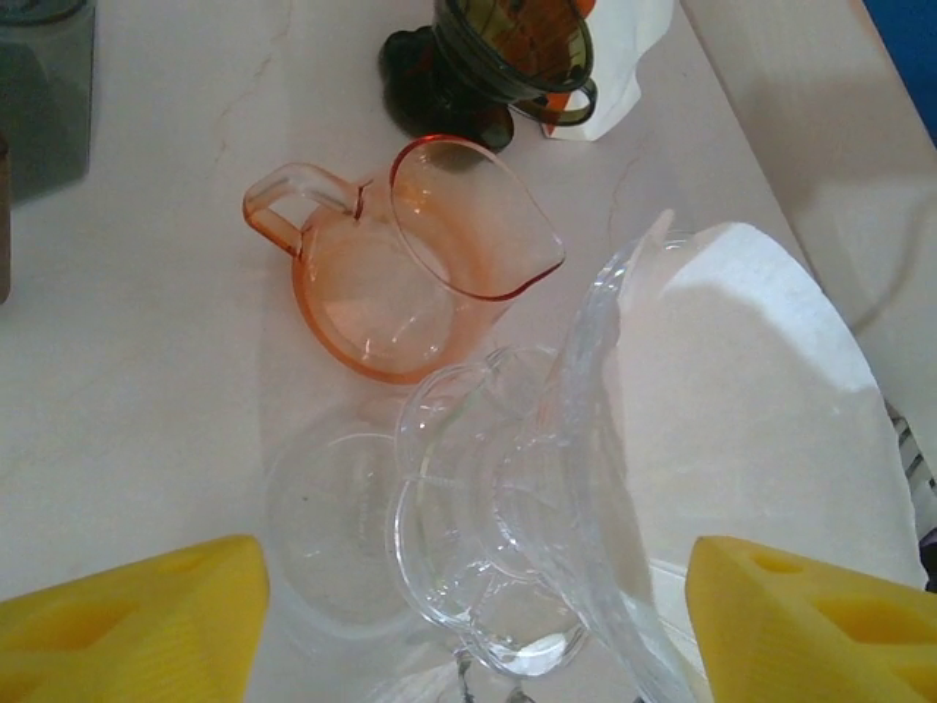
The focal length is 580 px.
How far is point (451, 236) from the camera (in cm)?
32.1
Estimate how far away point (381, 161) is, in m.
0.33
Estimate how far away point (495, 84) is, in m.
0.30
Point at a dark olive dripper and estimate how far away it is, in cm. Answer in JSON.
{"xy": [489, 54], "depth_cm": 28.4}
